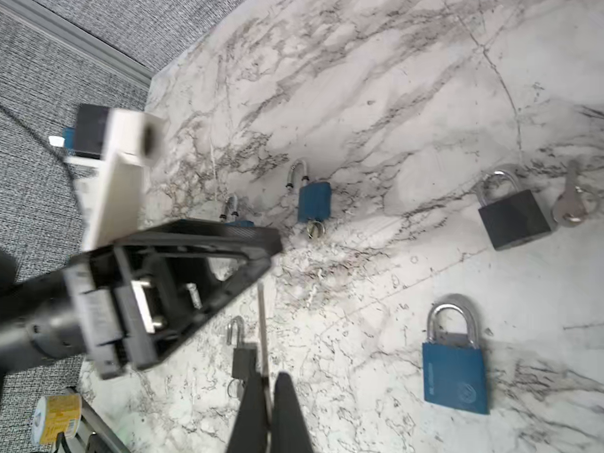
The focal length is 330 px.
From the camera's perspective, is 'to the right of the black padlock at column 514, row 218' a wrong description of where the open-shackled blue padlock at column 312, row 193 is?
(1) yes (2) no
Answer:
(1) yes
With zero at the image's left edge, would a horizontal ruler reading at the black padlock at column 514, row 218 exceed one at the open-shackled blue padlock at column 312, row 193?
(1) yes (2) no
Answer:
(1) yes
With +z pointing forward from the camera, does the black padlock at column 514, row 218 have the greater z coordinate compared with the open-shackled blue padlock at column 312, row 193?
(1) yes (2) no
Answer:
(2) no
